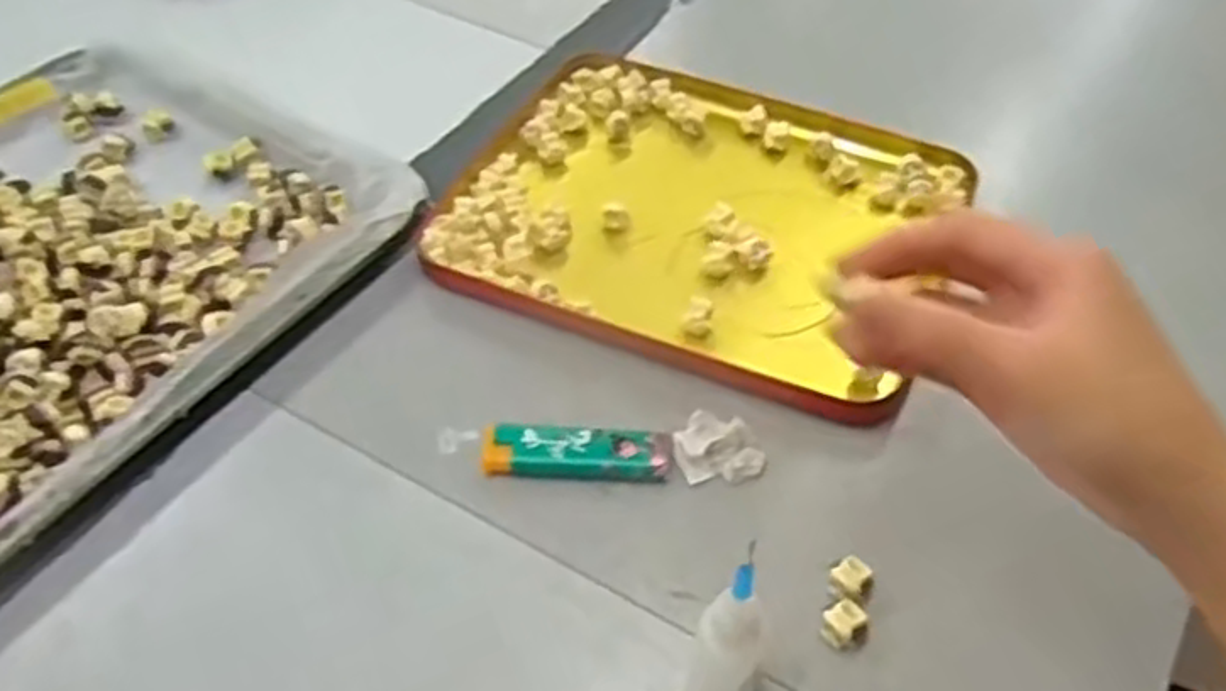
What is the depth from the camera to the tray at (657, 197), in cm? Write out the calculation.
Opposite edges: (423, 226), (910, 390)
Actual size across the line of sight ≈ 27.0 cm
Apparent size = √((910 − 423)² + (390 − 226)²) = 514 px
Focal length ≈ 1070 px
Depth = focal length × actual size ÷ apparent size = 1070 × 27.0 ÷ 514 = 56.2 cm
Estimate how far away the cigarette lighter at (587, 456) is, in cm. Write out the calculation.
Opposite edges: (481, 449), (671, 457)
Actual size across the line of sight ≈ 8.2 cm
Apparent size = √((671 − 481)² + (457 − 449)²) = 190 px
Depth = focal length × actual size ÷ apparent size = 1070 × 8.2 ÷ 190 = 46.2 cm
